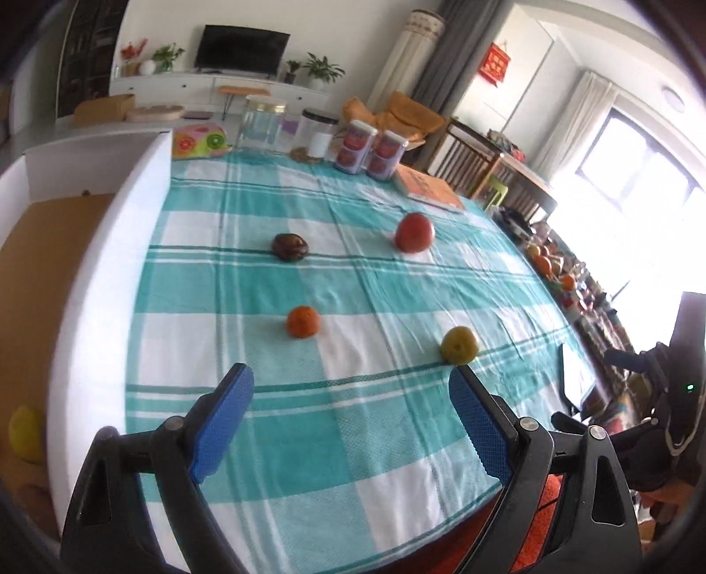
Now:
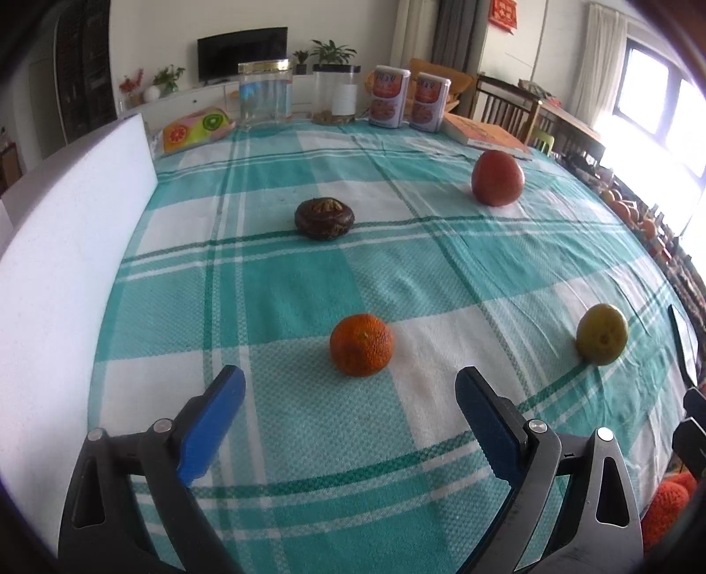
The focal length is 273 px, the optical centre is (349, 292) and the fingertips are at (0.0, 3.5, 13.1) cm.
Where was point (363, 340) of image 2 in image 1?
[305, 319]
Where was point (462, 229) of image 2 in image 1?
[376, 266]
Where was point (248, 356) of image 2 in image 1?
[242, 320]
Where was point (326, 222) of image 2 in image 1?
[291, 251]
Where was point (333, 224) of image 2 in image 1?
[295, 252]
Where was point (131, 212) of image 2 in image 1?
[156, 211]
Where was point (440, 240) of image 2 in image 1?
[359, 272]
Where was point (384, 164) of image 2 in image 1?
[336, 209]
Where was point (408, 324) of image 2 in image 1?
[329, 317]
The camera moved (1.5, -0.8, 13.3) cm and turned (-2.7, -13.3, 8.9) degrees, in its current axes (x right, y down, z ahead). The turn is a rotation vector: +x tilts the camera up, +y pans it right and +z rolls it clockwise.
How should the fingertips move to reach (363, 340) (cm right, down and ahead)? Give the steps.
In image 1: (305, 319)
Lens distortion: small
With the camera's turn undone = (305, 319) rotated by (2.7, 13.3, -8.9) degrees = (372, 307)
Parallax in y = 307 - 340 = -33 px
Pixels from centre = 307 - 292 = 15 px
Depth = (focal length · move down - pixels from centre · move ahead) / parallax = (273 · (-0.8) - 15 · 13.3) / (-33) = (-218.4 - 199.5) / (-33) = -417.9 / (-33) = 12.7 cm
Right of the camera = (x - centre x) · depth / focal length = (363 - 349) · 12.7 / 273 = 0.7 cm
Down from the camera = (y - centre y) · depth / focal length = (340 - 292) · 12.7 / 273 = 2.2 cm
Offset = (right, down, depth) - fingertips = (0.7, 2.2, 12.7) - (0.0, 3.5, 13.1) = (0.7, -1.3, -0.4) cm
If I closed now, would that point be between the fingertips? maybe
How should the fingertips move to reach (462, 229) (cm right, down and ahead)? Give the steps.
In image 1: (376, 266)
Lens distortion: too large to triangulate
Depth by eye ≈ 23.3 cm
Right of the camera ≈ 10.5 cm
Down from the camera ≈ -5.8 cm
Offset = (right, down, depth) - fingertips = (10.5, -5.8, 23.3) - (0.0, 3.5, 13.1) = (10.5, -9.3, 10.2) cm
If I closed now, would that point be between the fingertips? no
